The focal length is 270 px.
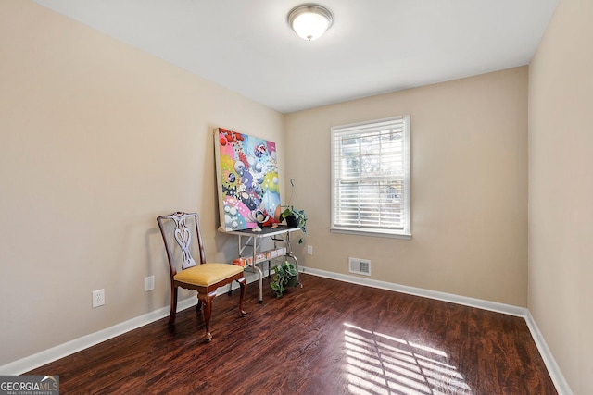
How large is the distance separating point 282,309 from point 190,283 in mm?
1002

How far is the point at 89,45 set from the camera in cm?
204

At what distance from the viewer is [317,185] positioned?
3842mm

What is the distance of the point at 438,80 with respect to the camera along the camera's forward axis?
2895mm

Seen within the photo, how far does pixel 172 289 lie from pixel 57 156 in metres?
1.31

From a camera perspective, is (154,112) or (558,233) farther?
(154,112)

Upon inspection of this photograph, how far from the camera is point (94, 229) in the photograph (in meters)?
2.06

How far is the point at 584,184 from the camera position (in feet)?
4.47

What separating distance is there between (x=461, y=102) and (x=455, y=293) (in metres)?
2.04

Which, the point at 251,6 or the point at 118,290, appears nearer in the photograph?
the point at 251,6

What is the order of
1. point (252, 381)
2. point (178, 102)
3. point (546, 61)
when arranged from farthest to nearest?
point (178, 102) > point (546, 61) > point (252, 381)

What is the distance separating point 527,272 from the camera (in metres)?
2.54

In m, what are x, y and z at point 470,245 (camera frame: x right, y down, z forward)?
(1.82, 0.50, 2.81)

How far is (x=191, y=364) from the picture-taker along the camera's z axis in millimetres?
1857

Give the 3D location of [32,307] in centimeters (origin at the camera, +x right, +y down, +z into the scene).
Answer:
(-174, 73, 178)

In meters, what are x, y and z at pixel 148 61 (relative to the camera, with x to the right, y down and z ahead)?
(-1.33, -1.23, 2.42)

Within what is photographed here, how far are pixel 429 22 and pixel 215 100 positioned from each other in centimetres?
218

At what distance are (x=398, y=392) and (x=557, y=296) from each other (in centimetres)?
120

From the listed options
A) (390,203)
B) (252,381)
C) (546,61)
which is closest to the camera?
(252,381)

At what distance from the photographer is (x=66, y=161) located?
192 cm

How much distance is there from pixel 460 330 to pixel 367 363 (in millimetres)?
994

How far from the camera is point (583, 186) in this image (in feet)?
4.51

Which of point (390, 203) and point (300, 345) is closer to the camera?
point (300, 345)
